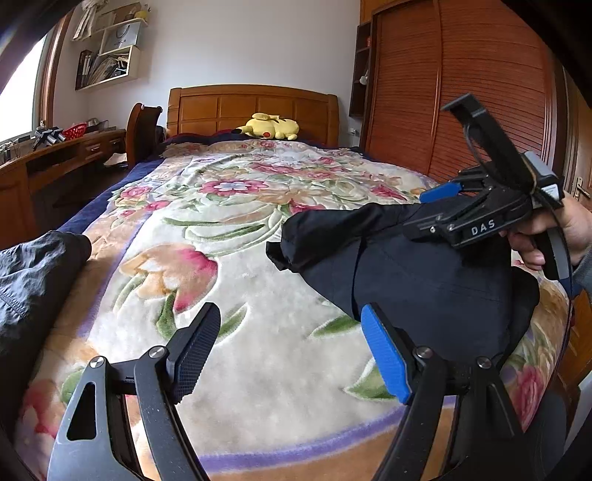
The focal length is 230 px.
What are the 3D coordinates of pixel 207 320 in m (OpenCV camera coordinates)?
(-0.038, 0.033, 0.096)

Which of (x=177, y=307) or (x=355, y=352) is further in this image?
(x=177, y=307)

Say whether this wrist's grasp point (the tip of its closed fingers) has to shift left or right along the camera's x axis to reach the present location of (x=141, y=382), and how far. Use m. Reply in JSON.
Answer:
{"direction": "left", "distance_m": 0.049}

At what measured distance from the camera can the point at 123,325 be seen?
19.1cm

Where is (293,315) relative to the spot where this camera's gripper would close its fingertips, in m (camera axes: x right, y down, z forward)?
(0.004, 0.040, 0.117)

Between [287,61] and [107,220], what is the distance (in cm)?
186.0

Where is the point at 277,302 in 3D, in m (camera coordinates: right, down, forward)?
(-0.015, 0.064, 0.263)

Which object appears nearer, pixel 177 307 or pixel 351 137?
pixel 177 307

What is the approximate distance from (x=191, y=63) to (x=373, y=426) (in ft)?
7.036

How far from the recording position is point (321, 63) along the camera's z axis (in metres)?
1.495

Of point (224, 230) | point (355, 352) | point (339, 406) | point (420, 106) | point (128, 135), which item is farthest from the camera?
point (420, 106)

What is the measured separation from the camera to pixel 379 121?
137.2 centimetres

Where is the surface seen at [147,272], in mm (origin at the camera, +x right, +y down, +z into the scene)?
(-202, 33, 276)

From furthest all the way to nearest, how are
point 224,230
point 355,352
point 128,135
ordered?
point 128,135 → point 224,230 → point 355,352

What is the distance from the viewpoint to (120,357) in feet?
0.515

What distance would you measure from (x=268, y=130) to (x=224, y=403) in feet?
5.234

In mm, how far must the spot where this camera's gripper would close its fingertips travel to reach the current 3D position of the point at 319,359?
103

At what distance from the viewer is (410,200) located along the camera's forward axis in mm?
687

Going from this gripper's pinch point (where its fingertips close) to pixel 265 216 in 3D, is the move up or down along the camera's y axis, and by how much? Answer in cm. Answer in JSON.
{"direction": "up", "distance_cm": 10.2}

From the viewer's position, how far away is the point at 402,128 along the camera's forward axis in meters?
1.175

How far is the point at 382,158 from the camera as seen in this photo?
142.2cm

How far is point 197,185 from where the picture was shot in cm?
62.9

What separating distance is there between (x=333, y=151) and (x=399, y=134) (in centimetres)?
49.4

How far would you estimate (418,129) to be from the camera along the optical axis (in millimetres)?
1053

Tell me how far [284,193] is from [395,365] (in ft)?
1.903

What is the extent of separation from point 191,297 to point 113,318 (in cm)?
10.4

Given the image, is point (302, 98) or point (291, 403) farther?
point (302, 98)
